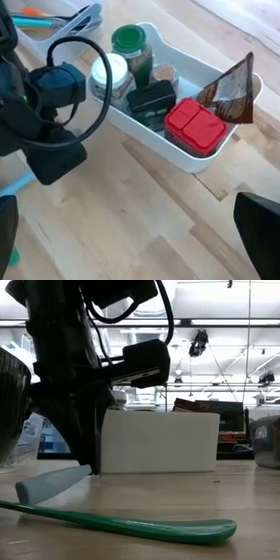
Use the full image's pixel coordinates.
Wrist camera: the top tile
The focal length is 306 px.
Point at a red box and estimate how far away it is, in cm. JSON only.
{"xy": [196, 126], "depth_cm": 35.3}
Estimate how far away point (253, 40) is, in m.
0.477
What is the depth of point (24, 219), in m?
0.441
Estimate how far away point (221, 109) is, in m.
0.375
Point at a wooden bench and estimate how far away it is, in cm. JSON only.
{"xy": [126, 245], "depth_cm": 40.5}
